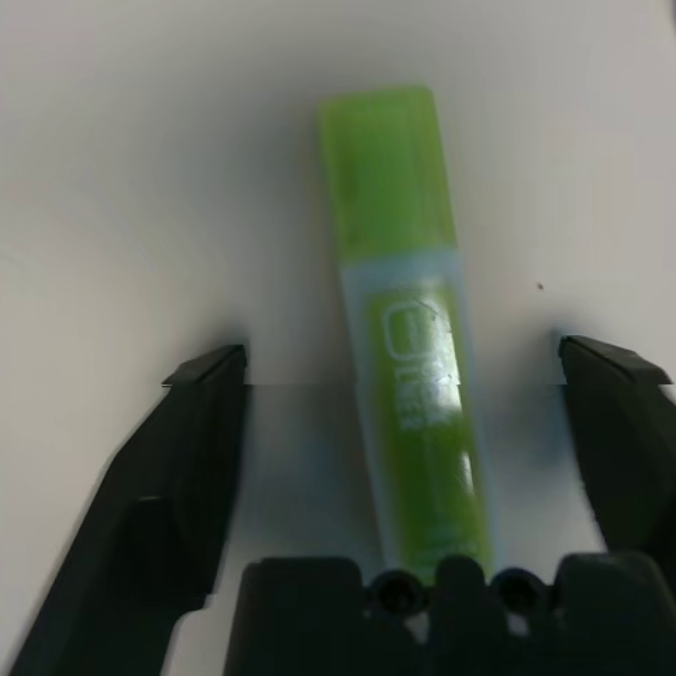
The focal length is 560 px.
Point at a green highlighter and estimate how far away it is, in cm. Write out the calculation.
Pixel: (400, 273)
Edges: (352, 344), (465, 328)
Span in the image = √((465 − 352)² + (344 − 328)²) = 114 px
True span ≈ 2.3 cm
Distance from the camera = focal length × true span / span in the image = 560 × 2.3 / 114 = 11.3 cm
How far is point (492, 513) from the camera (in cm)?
12.3
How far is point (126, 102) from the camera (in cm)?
12.1
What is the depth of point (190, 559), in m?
0.083
